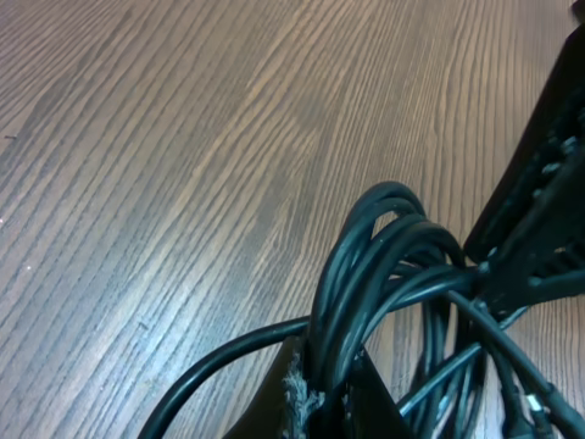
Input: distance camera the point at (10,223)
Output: 25.6 cm
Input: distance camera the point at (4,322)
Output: 23.2 cm
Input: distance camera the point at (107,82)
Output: 31.4 cm
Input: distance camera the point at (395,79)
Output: 37.6 cm
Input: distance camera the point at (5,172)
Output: 26.9 cm
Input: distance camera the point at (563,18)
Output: 49.2 cm
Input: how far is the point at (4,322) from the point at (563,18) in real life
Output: 66.6 cm
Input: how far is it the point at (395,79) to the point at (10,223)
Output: 32.6 cm
